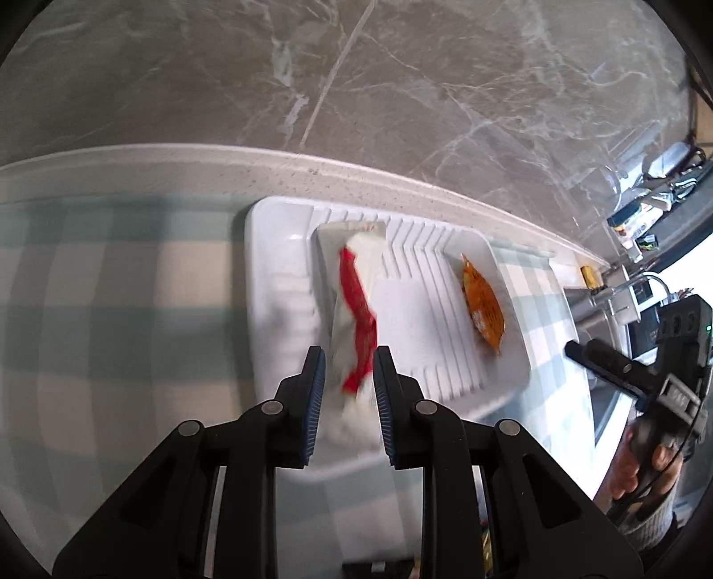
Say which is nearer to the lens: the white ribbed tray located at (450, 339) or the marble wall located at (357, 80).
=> marble wall
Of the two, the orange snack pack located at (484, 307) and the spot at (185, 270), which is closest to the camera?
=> spot at (185, 270)
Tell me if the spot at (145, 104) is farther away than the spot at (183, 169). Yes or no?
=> no
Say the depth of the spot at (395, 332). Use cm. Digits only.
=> 23.0
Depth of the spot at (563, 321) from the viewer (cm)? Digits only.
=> 39.7
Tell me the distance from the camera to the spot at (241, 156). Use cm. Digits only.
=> 17.0
